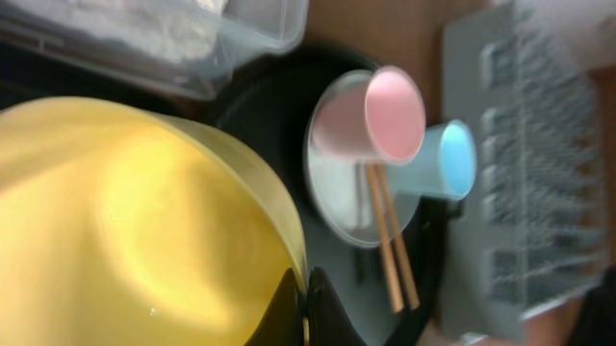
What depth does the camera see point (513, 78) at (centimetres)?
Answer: approx. 41.9 centimetres
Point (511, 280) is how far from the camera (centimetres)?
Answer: approx. 39.0 centimetres
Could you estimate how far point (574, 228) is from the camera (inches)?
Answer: approx. 27.1 inches
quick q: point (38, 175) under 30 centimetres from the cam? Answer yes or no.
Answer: yes
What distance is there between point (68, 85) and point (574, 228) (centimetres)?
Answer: approx. 90.8 centimetres
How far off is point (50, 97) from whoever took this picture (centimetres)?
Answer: approx. 18.8 centimetres
